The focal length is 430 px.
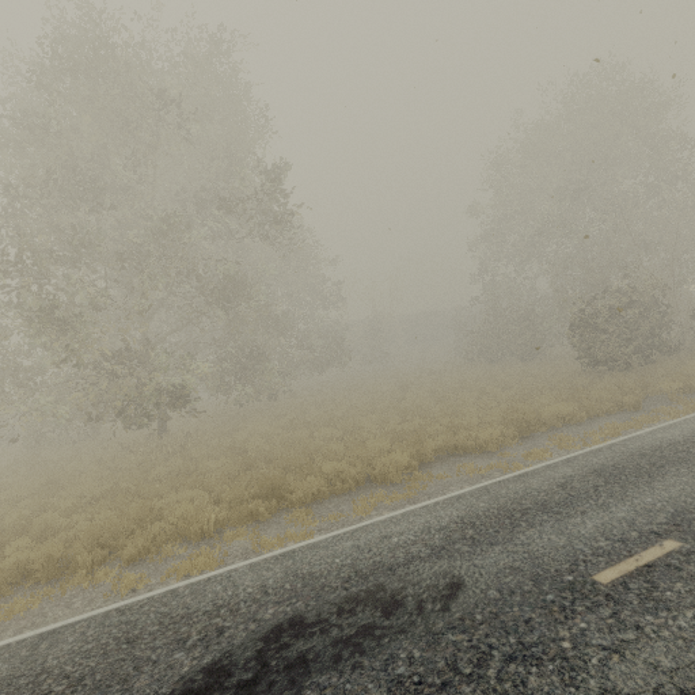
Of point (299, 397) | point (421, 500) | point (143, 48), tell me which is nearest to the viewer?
point (421, 500)

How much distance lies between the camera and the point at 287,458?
12455 millimetres

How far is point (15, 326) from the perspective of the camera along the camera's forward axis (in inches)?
511

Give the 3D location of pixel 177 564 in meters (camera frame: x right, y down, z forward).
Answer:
(-3.10, 3.89, 7.97)

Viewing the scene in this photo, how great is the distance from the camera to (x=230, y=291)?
19.7 m

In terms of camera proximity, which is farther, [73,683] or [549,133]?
[549,133]

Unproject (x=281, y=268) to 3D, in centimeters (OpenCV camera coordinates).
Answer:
(-460, -555, 2948)

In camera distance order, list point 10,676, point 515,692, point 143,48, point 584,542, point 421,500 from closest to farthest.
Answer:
point 515,692
point 10,676
point 584,542
point 421,500
point 143,48

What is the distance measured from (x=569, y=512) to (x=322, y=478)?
17.4ft

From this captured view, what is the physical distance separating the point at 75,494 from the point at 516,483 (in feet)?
39.4

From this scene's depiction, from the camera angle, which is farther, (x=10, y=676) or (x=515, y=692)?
(x=10, y=676)

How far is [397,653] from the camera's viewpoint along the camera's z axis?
15.5 ft

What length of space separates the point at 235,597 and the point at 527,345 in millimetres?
27070

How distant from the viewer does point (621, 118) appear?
24377 millimetres

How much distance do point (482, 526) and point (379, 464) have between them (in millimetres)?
3757

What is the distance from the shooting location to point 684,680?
405cm

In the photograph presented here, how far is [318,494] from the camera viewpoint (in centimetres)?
1031

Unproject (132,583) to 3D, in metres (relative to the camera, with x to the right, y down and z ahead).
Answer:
(-3.58, 3.87, 7.27)

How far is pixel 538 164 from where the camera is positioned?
31.4 meters

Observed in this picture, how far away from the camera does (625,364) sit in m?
19.8

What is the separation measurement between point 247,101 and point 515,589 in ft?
76.0

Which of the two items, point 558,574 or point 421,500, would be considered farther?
point 421,500

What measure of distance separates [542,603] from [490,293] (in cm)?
2866
